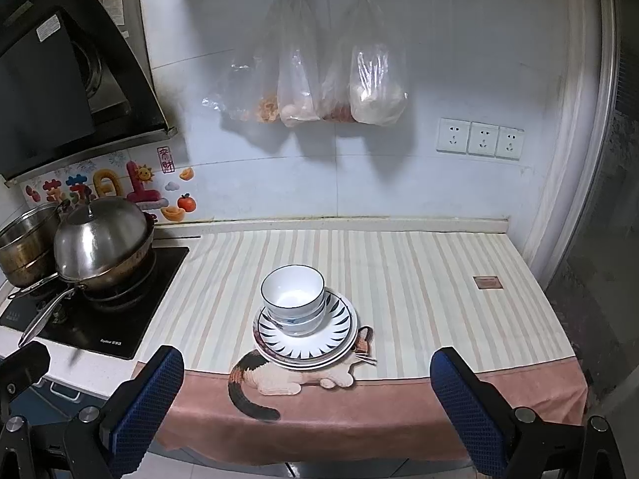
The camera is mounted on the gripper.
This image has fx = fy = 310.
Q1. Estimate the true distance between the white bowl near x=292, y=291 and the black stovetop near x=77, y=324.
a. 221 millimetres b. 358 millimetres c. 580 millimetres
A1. c.

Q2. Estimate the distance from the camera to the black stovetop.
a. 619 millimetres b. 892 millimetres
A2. a.

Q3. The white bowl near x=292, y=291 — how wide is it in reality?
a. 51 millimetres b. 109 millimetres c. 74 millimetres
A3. b.

